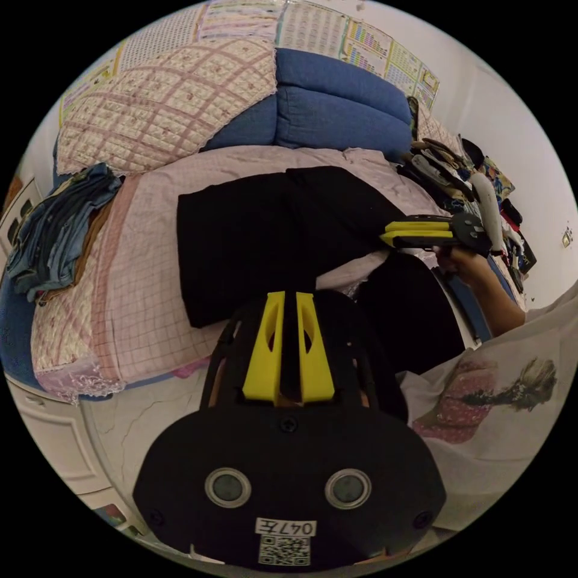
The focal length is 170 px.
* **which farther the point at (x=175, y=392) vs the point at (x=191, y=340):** the point at (x=175, y=392)
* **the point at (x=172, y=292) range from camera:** 0.356 metres
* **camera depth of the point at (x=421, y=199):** 0.927 metres
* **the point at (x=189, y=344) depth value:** 0.325 metres
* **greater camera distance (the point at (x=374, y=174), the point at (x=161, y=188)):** the point at (x=374, y=174)
